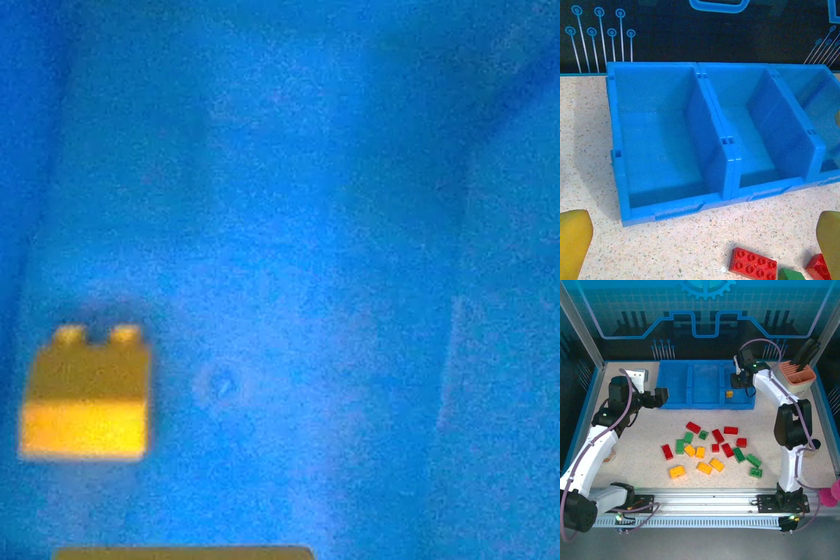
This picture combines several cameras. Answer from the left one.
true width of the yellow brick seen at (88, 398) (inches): 1.3
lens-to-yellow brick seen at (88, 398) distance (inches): 7.3
